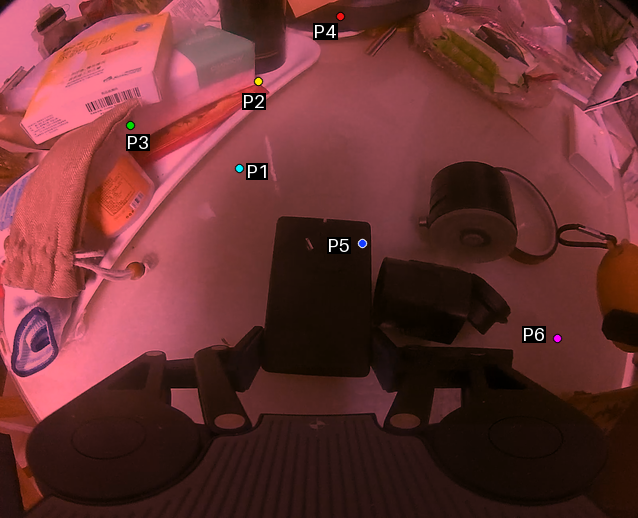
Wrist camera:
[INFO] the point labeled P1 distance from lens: 21.3 centimeters.
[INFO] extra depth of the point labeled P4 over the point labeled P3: 8.3 centimeters.
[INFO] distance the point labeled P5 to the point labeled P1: 11.8 centimeters.
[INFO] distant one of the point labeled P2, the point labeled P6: The point labeled P2.
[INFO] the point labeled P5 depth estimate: 15.9 centimeters.
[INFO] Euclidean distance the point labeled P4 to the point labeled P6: 39.0 centimeters.
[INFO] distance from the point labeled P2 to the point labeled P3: 13.6 centimeters.
